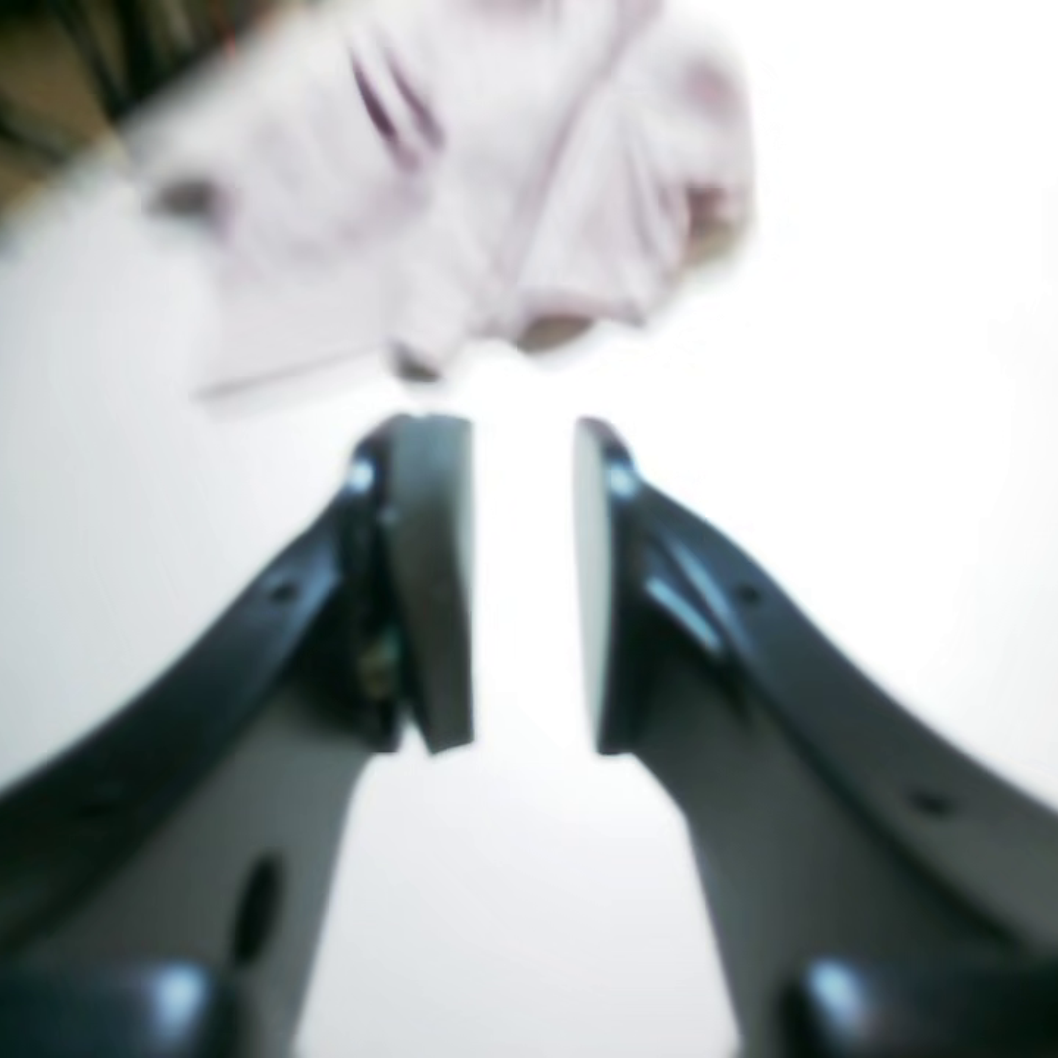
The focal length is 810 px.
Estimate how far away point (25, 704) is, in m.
0.297
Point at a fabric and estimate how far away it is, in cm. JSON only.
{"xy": [481, 174], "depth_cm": 35.1}
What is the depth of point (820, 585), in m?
0.271
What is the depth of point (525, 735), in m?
0.260
